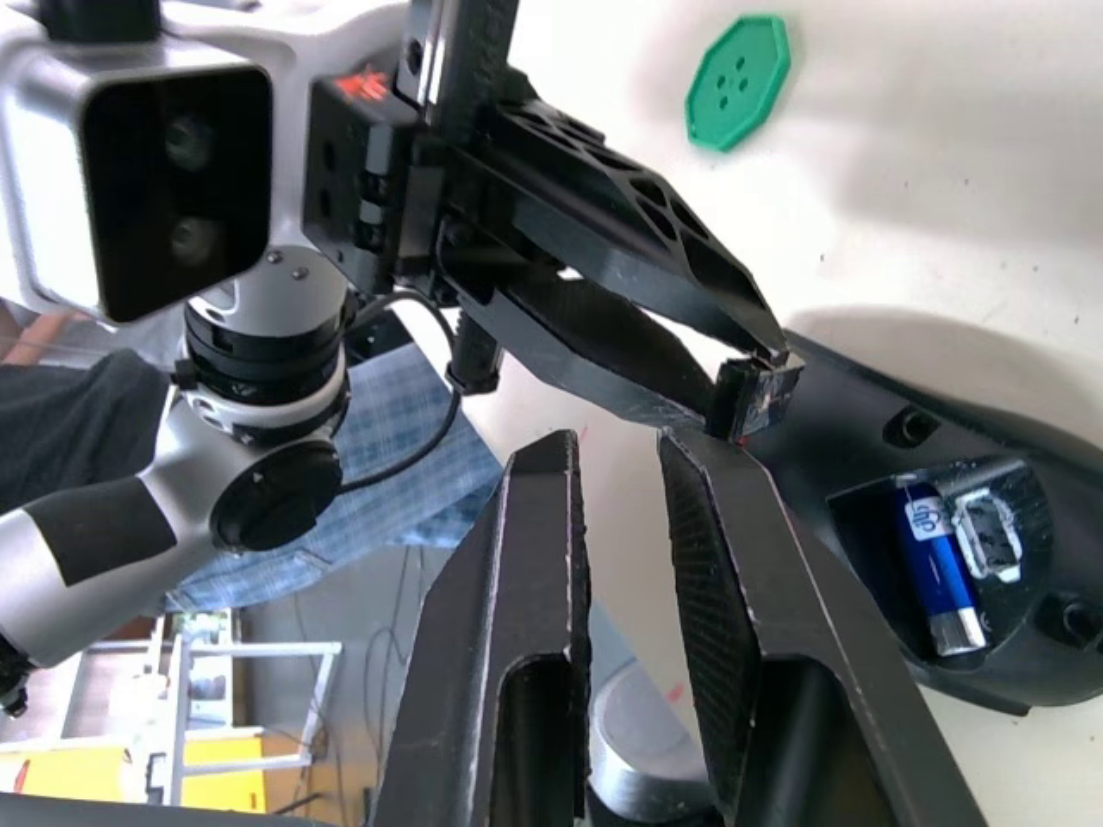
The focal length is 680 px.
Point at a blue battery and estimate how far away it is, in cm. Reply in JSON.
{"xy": [940, 578], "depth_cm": 13.9}
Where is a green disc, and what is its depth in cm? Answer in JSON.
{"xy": [745, 68], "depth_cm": 22.7}
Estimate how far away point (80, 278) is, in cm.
10.6
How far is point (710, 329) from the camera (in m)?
0.104
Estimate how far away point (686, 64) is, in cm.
26.1
